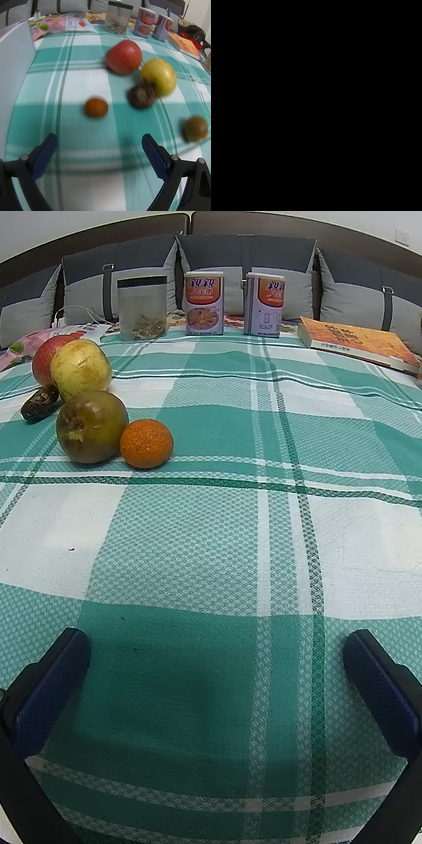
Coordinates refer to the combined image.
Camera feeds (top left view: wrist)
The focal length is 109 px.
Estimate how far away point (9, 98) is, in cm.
13.3
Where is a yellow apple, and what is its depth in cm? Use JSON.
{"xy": [159, 76], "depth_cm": 14.1}
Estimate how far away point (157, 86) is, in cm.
15.1
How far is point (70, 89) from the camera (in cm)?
17.3
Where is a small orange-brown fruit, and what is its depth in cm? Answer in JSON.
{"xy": [96, 107], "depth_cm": 13.1}
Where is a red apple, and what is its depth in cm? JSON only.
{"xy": [124, 57], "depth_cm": 16.1}
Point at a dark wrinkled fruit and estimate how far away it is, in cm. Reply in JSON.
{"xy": [141, 97], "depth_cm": 15.2}
